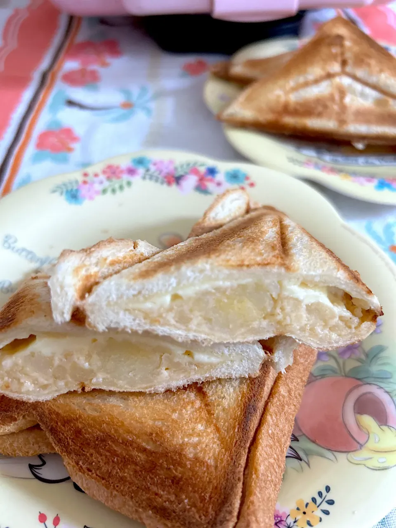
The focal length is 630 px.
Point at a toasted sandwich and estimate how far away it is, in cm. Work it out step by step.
Position in the image: (239, 289)
Edge pixels: (88, 295), (366, 287)
Size in pixels = sqrt((366 - 88)^2 + (295 - 287)^2) = 278 px
Actual size ≈ 8.5 cm
Distance from the camera = focal length * actual size / size in pixels = 630 * 8.5 / 278 = 19.3 cm
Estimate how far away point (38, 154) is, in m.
0.283
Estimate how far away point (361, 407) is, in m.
0.205
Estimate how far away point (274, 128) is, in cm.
28.2
